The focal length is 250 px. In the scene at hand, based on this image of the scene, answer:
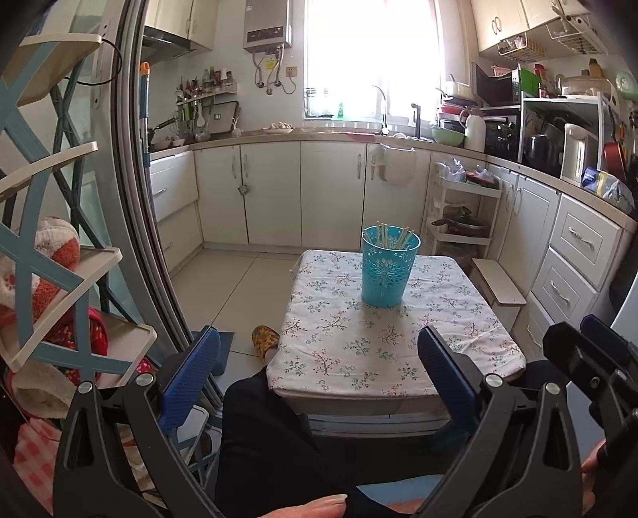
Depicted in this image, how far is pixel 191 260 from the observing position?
1564 millimetres

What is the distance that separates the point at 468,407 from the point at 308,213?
1.458m

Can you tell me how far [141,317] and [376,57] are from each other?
2139 mm

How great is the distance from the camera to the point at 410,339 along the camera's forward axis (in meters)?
0.459

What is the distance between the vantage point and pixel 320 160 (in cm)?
130.9

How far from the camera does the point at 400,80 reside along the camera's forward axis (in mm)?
1464

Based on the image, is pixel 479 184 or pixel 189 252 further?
pixel 189 252

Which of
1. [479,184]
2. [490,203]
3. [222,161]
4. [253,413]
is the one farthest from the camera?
[222,161]

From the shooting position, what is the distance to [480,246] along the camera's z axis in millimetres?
1213

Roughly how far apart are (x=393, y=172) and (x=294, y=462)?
1.246 m

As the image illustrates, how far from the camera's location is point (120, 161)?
12.07 inches

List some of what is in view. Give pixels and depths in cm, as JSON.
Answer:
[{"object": "bench", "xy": [359, 359], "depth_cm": 42.0}]

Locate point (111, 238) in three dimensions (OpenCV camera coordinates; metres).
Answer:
(-0.408, -0.041, 0.357)

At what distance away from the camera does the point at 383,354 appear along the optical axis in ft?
1.411

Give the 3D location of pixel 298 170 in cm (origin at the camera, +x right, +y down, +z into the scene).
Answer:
(-11.0, -51.0, 135.3)

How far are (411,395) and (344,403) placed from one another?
11.3 cm

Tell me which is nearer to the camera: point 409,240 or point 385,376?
point 385,376

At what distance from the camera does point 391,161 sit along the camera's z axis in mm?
1133
